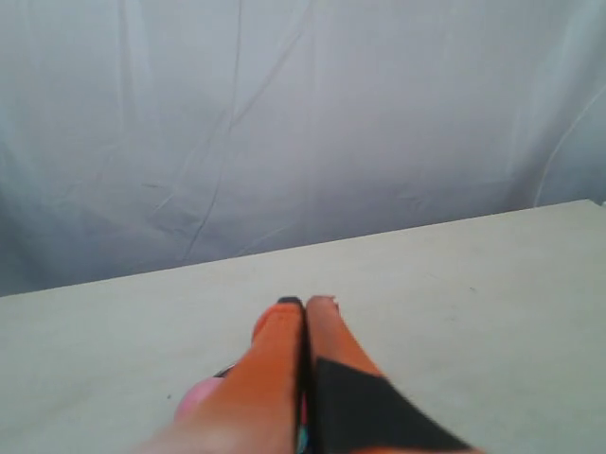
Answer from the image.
Query: Which is the more distant of pixel (214, 32) and pixel (520, 80)?
Result: pixel (520, 80)
Query: So which is further, pixel (243, 131) or pixel (26, 123)?
Result: pixel (243, 131)
Query: Is pixel (351, 376) farther from the camera than pixel (467, 216)? Answer yes or no.
Result: no
